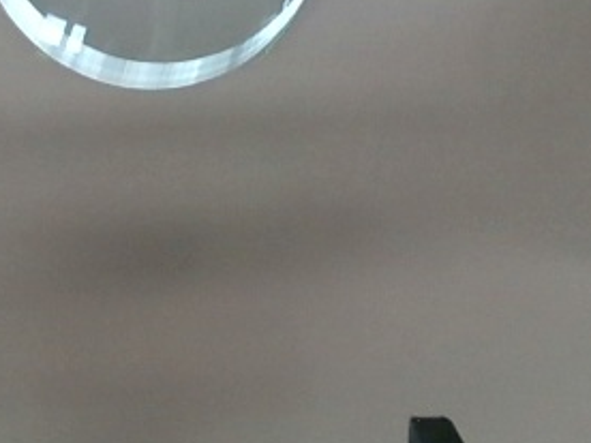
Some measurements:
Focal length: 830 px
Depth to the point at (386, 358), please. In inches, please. 26.2 inches
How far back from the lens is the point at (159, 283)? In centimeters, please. 62.5 centimeters
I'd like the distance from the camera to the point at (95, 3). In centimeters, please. 55.1 centimeters
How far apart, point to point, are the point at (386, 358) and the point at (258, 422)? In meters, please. 0.112 meters
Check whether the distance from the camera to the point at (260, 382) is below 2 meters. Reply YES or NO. YES
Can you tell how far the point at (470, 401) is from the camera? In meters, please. 0.686 meters
